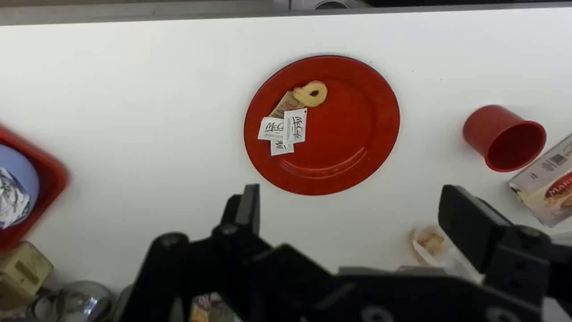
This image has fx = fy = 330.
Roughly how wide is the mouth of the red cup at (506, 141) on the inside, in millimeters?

90

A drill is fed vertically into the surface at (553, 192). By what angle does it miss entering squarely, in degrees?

12

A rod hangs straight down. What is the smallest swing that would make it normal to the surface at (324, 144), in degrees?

0

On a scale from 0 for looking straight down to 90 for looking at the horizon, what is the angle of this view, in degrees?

32

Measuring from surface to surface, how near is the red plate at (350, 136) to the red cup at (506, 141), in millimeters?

125

